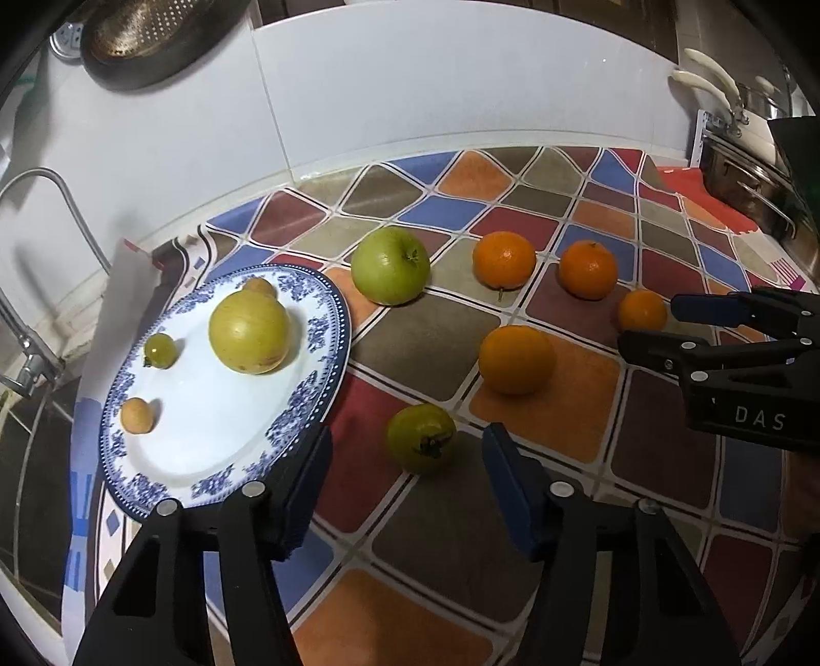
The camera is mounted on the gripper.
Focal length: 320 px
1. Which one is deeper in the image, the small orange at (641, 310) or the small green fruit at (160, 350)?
small green fruit
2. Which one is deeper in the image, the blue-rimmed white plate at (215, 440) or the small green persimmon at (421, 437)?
blue-rimmed white plate
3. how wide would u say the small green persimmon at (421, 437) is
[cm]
2.8
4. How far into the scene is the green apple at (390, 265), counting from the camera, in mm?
175
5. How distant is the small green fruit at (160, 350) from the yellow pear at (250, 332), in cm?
10.9
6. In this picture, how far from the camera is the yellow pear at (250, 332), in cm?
15.3
